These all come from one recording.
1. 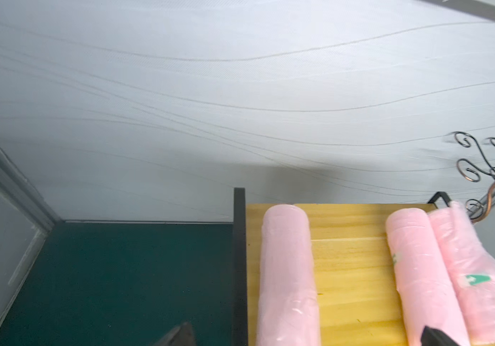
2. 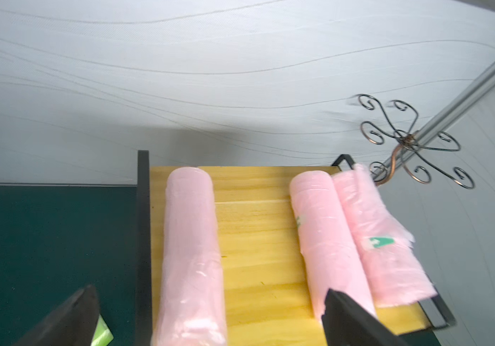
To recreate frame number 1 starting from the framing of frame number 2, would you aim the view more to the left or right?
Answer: left
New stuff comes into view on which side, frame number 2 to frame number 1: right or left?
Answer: left
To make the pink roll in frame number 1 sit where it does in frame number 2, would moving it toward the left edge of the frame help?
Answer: yes
